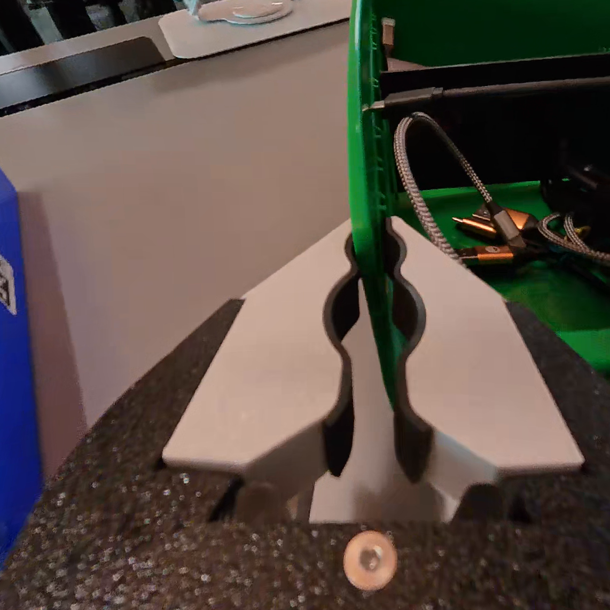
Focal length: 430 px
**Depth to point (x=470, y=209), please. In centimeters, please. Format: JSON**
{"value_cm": 23.0}

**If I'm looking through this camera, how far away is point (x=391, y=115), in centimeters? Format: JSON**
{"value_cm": 19.0}

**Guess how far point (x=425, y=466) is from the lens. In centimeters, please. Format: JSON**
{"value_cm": 7.3}

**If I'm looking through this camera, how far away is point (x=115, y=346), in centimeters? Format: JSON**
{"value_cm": 23.8}

